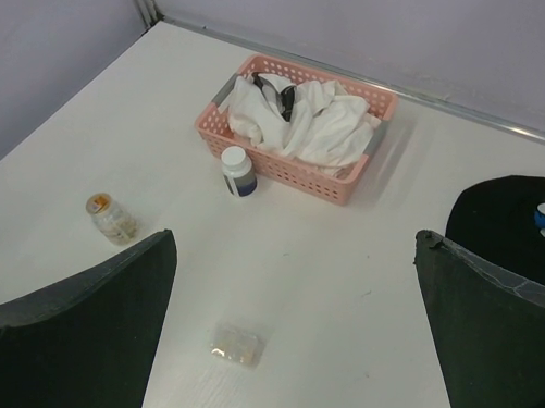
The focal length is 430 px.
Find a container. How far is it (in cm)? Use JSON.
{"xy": [112, 219], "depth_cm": 63.9}
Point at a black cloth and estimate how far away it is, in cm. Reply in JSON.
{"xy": [492, 217], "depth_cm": 62.7}
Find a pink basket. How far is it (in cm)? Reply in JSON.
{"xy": [298, 175], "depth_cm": 68.4}
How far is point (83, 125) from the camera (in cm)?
85.1
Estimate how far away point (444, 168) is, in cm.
72.7
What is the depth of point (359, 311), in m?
0.601
